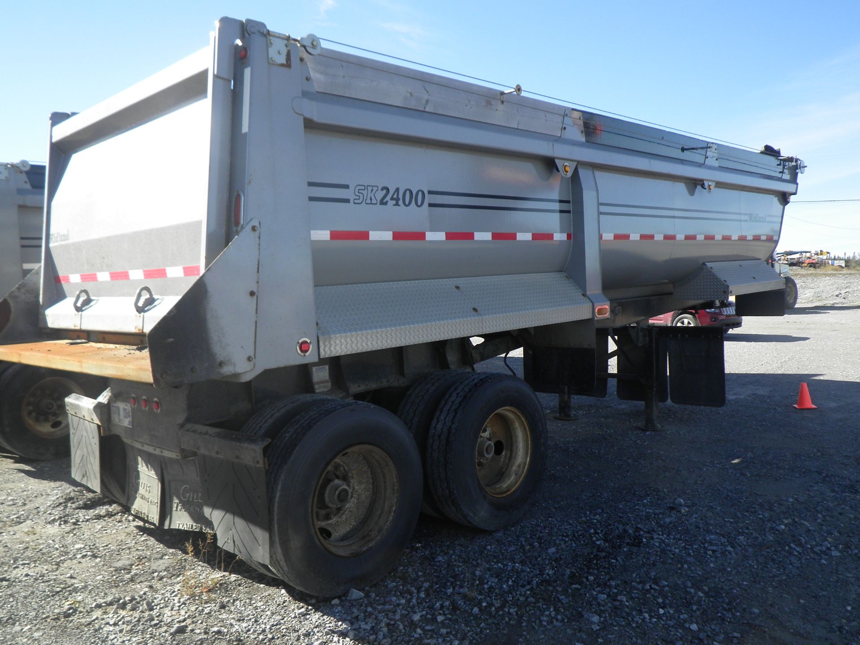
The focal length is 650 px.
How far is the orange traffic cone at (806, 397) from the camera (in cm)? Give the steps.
Endpoints: (804, 382), (804, 409)
Physical size ≈ 33.5 cm
Size in the image = 409 - 382 = 27 px
Depth = focal length * physical size / size in the image = 650 * 33.5 / 27 = 806.5 cm
